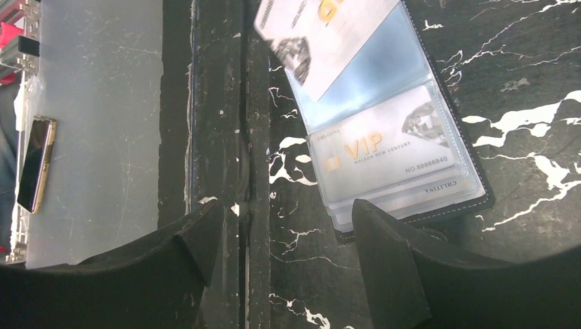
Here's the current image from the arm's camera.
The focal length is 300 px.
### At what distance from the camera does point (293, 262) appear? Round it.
0.24 metres.

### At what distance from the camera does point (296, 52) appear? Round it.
0.14 metres.

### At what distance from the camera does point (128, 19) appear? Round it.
0.39 metres.

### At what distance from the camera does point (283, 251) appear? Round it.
0.25 metres.

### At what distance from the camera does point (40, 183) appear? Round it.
0.50 metres.

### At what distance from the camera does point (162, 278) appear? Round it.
0.08 metres.

